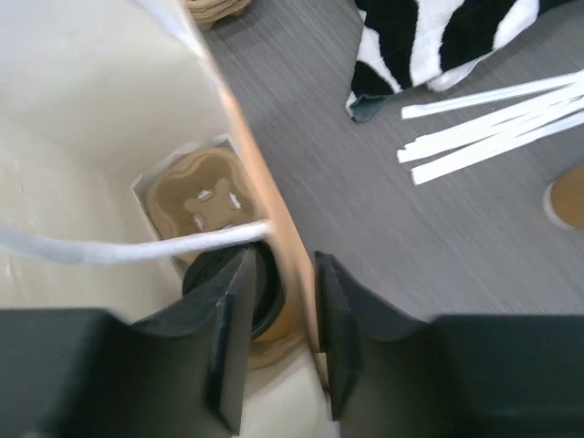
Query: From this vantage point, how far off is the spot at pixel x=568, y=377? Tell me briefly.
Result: Its depth is about 3.1 cm.
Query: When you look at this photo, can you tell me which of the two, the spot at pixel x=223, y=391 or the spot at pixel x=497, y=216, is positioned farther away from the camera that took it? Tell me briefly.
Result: Looks like the spot at pixel x=497, y=216.
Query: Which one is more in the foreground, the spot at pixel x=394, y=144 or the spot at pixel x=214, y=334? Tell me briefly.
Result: The spot at pixel x=214, y=334 is closest.
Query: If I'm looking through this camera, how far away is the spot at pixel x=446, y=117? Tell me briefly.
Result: Around 41.9 cm.
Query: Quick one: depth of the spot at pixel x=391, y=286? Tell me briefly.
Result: 38.6 cm or so.
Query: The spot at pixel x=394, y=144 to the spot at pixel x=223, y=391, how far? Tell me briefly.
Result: I'd say 38.6 cm.
